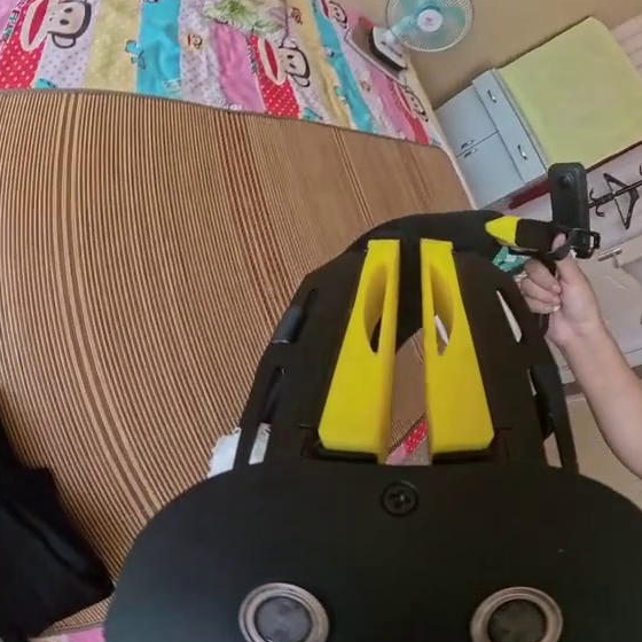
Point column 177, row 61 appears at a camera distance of 46.1 cm.
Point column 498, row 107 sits 142.8 cm from the camera.
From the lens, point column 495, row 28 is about 100.9 cm away.
